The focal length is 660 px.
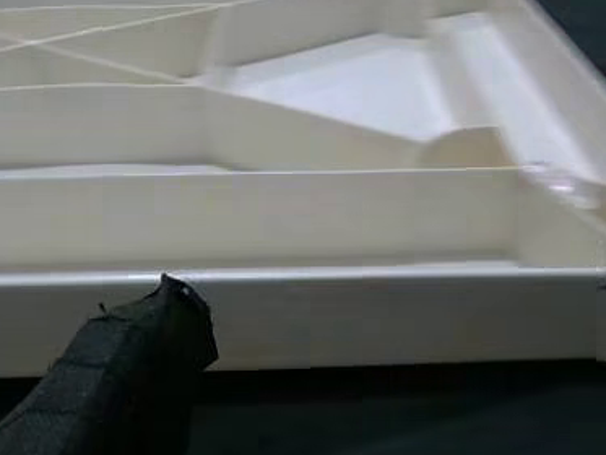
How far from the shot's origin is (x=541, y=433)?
0.548 ft

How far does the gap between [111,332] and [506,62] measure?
318mm

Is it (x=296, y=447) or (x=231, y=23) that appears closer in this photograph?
(x=296, y=447)

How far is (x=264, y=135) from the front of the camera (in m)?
0.252

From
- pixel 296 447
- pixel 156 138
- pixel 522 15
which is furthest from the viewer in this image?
pixel 522 15

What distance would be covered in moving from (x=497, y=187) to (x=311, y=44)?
0.697ft

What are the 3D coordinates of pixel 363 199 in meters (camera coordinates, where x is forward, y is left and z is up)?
(0.199, -0.019, 0.008)

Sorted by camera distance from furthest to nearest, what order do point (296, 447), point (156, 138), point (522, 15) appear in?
point (522, 15), point (156, 138), point (296, 447)

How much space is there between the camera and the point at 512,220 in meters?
0.202

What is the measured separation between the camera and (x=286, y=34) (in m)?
0.374

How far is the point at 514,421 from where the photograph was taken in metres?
0.170

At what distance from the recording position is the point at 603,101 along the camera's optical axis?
0.805 feet

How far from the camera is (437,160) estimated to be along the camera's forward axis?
0.219 meters

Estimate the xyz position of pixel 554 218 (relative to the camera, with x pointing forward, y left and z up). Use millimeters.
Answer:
(187, -74, 3)

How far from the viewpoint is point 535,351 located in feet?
0.562

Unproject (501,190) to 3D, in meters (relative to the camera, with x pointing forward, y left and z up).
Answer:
(0.197, -0.061, 0.011)

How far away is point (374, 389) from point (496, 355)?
0.114 feet

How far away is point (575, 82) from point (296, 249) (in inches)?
5.98

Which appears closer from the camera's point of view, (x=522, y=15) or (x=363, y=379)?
(x=363, y=379)

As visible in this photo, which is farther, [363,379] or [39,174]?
[39,174]

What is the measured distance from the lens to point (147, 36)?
340mm

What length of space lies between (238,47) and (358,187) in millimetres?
191

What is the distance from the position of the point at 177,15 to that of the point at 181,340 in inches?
11.40
